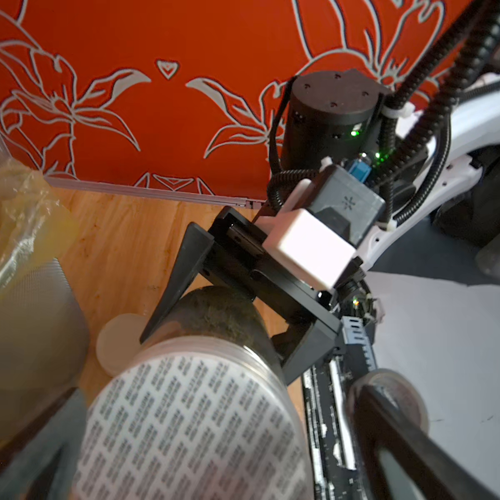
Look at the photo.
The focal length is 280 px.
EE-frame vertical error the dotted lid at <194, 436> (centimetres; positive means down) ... 0.8
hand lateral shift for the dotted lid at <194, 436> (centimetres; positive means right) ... -0.8
